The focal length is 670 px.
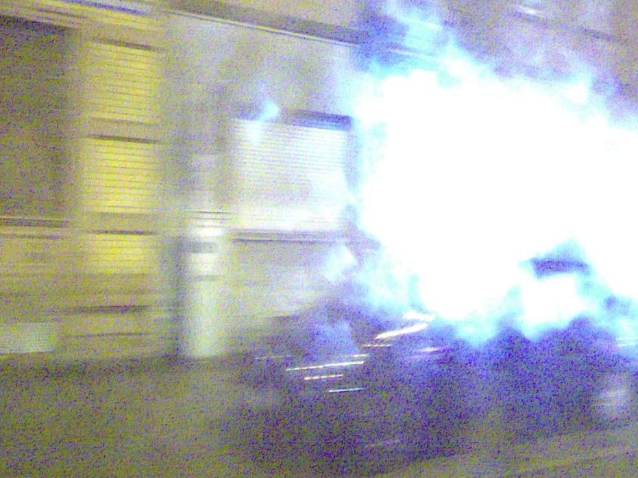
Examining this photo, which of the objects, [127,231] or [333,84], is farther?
[333,84]

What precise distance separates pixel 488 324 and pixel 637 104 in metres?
8.71

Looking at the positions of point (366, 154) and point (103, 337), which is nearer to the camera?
point (103, 337)

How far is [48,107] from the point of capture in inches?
320

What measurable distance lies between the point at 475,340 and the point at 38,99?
5.82 meters

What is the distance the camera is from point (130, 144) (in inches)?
330

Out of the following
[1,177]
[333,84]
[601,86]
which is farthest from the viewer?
[601,86]

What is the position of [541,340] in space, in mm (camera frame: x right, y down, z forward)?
(1768, 771, 5175)

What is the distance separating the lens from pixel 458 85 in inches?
400

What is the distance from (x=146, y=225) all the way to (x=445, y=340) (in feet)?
15.6

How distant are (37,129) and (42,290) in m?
1.75

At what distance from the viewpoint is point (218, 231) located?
8.14 meters

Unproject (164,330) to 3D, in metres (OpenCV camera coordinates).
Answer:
(-1.86, 1.07, 8.51)

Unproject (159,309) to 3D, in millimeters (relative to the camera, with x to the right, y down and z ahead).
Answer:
(-1898, 816, 8461)

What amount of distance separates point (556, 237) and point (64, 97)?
27.4ft

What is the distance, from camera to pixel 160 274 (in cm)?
848

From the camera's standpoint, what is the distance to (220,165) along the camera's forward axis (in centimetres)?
873

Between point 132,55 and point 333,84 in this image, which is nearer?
point 132,55

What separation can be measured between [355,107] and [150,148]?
9.24 feet

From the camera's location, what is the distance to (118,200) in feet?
27.2

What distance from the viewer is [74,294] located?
800 cm

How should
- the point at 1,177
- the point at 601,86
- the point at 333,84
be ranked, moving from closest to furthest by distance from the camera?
the point at 1,177 < the point at 333,84 < the point at 601,86

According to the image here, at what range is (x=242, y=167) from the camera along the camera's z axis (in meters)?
9.13
